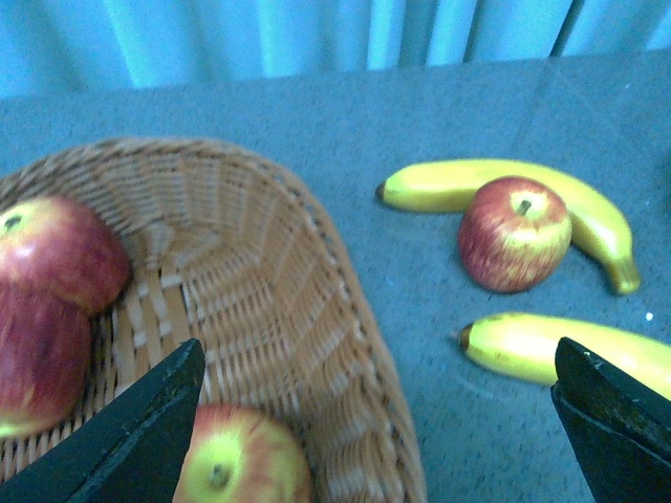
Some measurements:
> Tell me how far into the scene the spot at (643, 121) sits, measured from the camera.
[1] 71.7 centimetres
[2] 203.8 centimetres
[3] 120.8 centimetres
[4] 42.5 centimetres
4
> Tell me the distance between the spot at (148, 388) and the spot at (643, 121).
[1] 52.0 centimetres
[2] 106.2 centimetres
1
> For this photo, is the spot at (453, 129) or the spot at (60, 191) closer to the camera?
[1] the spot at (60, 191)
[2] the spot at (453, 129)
1
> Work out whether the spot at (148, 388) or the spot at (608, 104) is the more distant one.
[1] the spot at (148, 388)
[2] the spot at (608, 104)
2
